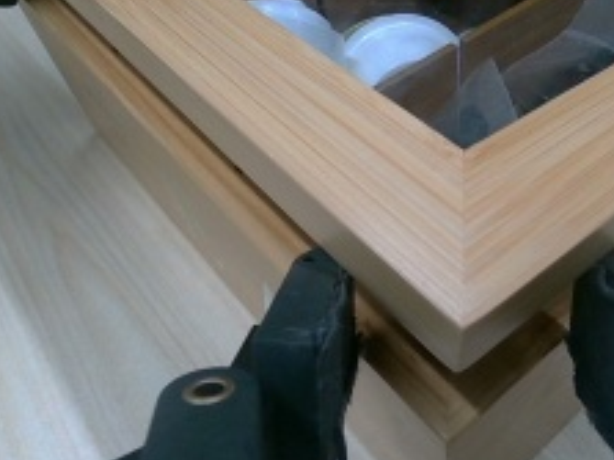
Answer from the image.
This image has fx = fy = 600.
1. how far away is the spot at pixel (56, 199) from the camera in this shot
About 0.264 m.
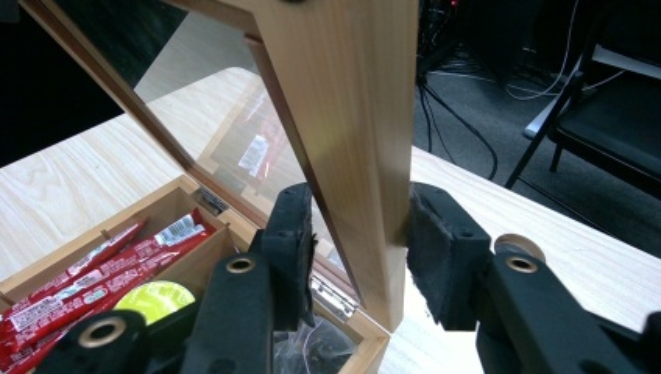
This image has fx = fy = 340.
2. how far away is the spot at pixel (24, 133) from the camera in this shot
About 0.788 m.
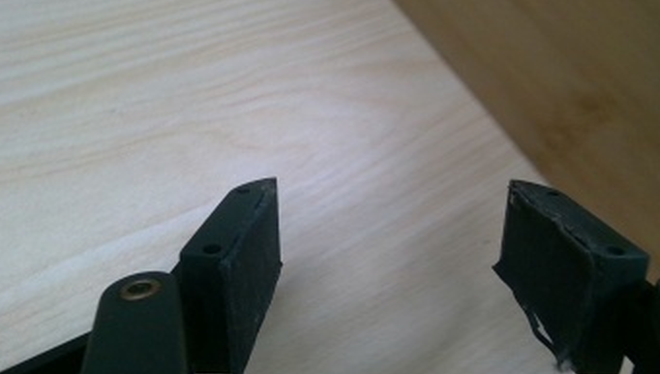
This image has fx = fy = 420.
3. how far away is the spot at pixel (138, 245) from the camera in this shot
About 0.116 m.
